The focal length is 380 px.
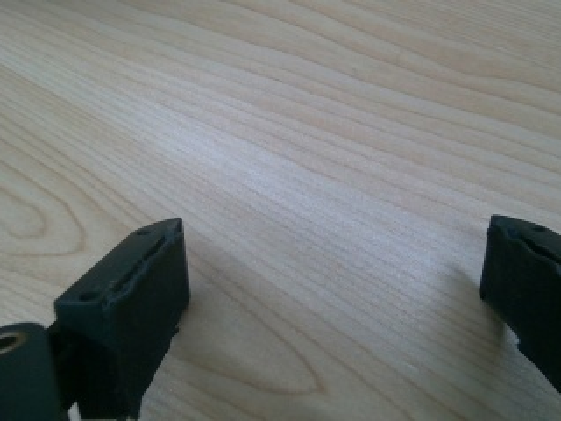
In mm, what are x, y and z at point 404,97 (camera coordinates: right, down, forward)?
(47, -43, 141)

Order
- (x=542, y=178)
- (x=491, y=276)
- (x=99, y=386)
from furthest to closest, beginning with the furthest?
(x=542, y=178), (x=491, y=276), (x=99, y=386)

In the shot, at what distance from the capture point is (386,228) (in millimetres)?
116

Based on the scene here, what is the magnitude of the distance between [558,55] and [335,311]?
0.469ft

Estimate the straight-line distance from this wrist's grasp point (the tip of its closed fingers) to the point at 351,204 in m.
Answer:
0.014

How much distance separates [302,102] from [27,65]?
11.0cm

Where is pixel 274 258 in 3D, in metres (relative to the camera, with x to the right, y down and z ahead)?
(-0.002, 0.014, 0.113)

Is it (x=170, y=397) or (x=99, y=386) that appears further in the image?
(x=170, y=397)

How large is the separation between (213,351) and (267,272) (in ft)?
0.084

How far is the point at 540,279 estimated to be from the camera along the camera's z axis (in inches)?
2.68

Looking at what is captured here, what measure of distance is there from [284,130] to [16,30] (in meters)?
0.124

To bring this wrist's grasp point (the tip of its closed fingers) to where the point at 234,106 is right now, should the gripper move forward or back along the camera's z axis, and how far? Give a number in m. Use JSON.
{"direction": "forward", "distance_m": 0.030}

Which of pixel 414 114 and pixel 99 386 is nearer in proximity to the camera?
pixel 99 386

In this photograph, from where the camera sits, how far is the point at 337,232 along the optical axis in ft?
0.381

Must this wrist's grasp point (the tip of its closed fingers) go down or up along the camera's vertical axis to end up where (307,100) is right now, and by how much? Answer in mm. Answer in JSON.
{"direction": "up", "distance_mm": 47}

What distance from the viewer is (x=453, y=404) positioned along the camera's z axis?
9.3 centimetres

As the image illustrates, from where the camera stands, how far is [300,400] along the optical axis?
0.095 meters

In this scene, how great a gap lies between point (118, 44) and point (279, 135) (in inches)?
3.25

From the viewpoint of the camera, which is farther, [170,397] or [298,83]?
[298,83]

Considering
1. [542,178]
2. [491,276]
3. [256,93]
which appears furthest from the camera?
[256,93]

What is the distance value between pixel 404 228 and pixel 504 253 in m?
0.038

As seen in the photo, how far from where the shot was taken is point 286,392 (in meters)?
0.096

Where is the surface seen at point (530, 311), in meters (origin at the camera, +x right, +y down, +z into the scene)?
(0.049, 0.020, 0.072)

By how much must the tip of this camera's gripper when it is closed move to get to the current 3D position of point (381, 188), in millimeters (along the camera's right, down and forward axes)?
(18, -14, 11)

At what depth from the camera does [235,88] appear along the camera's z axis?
146 mm

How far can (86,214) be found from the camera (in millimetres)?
122

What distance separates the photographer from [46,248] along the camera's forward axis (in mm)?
118
